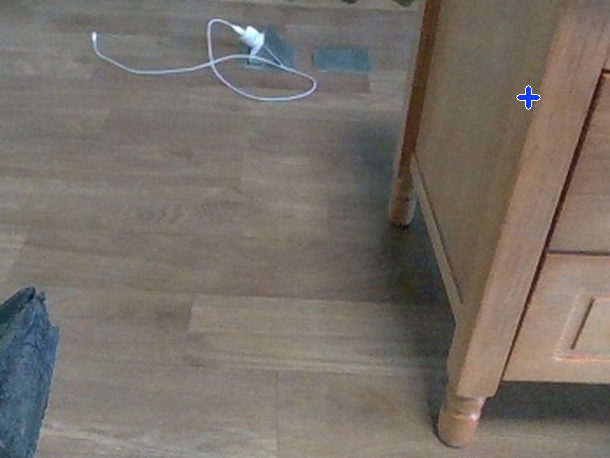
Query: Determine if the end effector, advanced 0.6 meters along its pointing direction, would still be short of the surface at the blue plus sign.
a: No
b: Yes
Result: a: No
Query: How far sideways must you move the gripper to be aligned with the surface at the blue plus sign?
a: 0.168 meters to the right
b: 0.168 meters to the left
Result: a: 0.168 meters to the right
